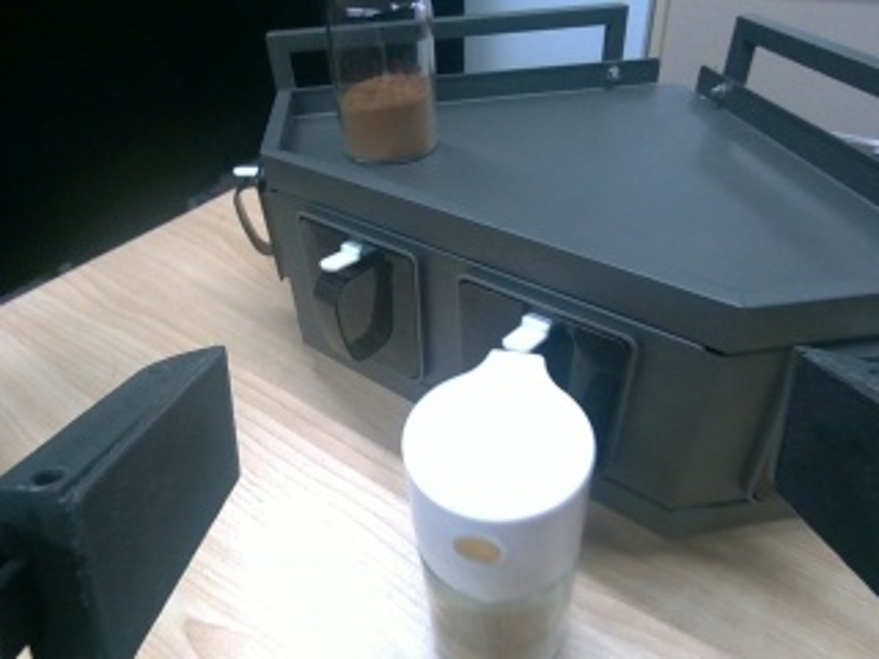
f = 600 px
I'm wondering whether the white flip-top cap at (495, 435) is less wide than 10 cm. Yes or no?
Yes
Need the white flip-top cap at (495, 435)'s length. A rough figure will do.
8 cm
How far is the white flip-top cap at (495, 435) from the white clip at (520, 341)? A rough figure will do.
6 cm
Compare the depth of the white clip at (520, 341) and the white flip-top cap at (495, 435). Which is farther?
The white clip
